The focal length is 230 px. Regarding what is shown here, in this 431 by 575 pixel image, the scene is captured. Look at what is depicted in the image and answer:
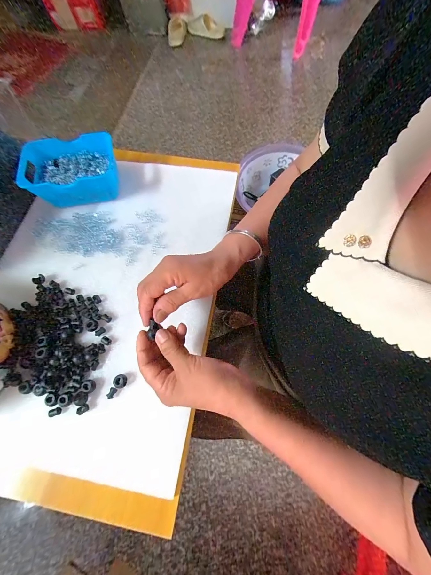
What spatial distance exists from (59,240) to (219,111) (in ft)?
3.654

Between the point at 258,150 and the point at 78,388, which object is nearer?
the point at 78,388

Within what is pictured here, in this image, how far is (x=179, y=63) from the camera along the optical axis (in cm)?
123.6

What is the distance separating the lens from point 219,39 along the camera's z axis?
1.263 m

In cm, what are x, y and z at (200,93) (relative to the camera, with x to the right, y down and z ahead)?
(-7.1, -93.1, 111.1)

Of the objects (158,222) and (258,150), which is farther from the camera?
(258,150)

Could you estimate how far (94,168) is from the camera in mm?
418

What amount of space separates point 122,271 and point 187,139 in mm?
1021

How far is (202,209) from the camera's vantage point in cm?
43.2

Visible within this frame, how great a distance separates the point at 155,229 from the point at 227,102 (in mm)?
1104

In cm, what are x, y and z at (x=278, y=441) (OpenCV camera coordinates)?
(6.3, 15.3, 23.1)

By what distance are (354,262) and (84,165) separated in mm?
465

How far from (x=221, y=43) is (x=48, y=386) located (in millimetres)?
1779

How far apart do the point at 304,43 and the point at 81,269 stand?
176.5cm

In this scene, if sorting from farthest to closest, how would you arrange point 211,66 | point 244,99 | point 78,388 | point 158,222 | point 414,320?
point 211,66, point 244,99, point 158,222, point 78,388, point 414,320

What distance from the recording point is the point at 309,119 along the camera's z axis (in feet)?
3.825

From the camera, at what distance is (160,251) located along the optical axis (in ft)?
1.303

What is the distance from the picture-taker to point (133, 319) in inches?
14.25

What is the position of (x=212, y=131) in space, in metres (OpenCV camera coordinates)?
(-0.015, -0.770, 1.141)

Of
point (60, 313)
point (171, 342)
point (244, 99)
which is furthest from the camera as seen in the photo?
point (244, 99)

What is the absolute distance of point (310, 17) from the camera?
4.117 ft

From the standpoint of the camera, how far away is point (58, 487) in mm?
297

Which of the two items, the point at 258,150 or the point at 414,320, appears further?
the point at 258,150
